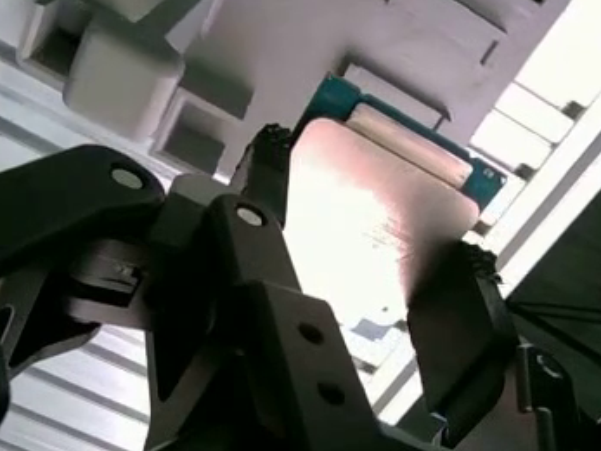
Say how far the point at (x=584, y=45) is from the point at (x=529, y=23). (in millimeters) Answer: Around 34 mm, point to point.
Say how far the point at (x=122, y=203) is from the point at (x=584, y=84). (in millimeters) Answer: Around 304 mm, point to point.
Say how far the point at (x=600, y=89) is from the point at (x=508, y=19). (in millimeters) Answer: Around 64 mm, point to point.
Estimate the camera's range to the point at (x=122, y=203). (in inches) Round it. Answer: That's 4 in.
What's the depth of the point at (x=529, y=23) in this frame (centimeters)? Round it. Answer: 33 cm from the camera.
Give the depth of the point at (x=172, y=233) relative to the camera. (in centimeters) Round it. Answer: Its depth is about 11 cm.
